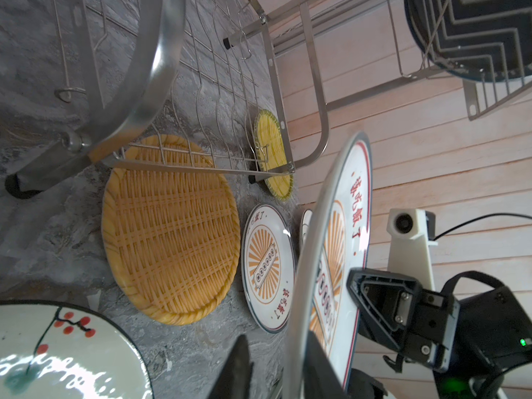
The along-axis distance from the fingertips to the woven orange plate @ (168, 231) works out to 0.15 meters.
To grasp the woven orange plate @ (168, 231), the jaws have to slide left.
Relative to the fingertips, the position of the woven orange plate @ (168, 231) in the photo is higher.
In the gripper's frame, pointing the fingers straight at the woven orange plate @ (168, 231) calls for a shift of 0.10 meters left and 0.04 meters down.
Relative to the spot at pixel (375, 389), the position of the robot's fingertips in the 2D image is higher.
